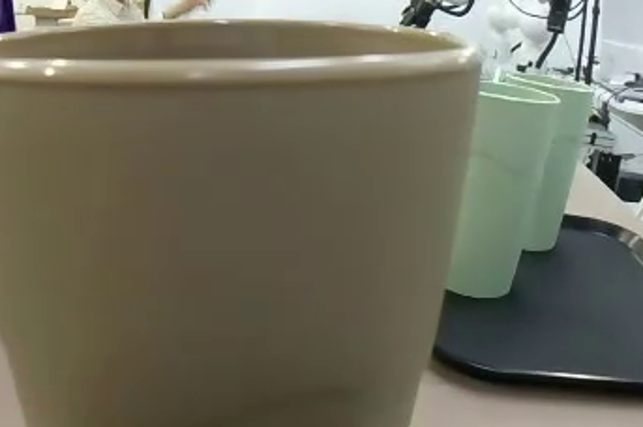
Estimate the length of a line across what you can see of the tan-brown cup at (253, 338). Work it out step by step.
True size ≈ 5.6 cm
Edge pixels: (2, 338), (432, 338)
Apparent size = 432 - 2 = 430 px
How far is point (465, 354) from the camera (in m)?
0.400
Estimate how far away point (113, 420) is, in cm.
7.7
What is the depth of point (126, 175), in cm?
6.2
